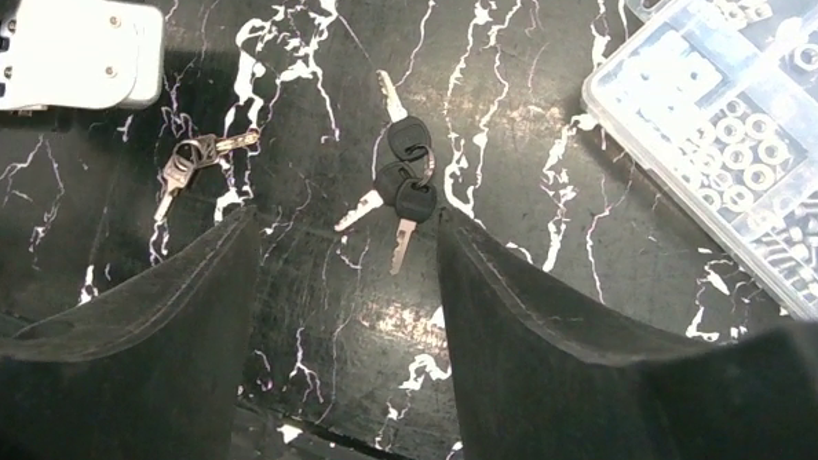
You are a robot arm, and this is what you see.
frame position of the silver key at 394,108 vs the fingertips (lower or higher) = higher
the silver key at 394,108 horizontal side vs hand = right
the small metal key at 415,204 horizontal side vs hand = right
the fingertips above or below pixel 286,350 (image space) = above
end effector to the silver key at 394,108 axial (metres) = 0.15
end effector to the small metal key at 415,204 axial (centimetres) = 10
